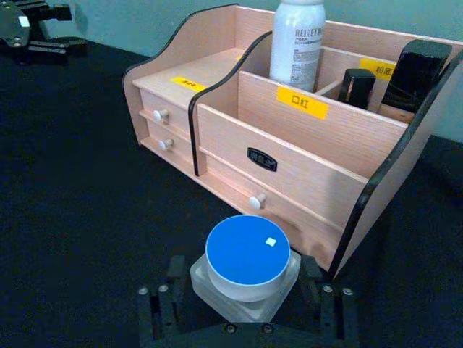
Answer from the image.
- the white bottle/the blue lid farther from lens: white bottle
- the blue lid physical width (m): 0.052
